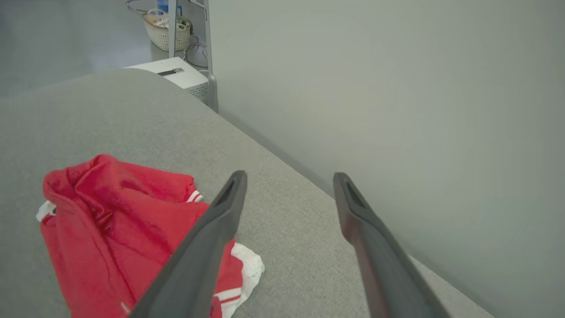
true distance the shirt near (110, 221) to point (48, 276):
9.8 centimeters.
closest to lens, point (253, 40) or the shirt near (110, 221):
The shirt near (110, 221).
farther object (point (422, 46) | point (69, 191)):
Point (422, 46).
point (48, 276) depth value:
22.2 centimeters.
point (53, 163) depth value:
31.0 centimeters.
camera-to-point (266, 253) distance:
28.1 centimeters.
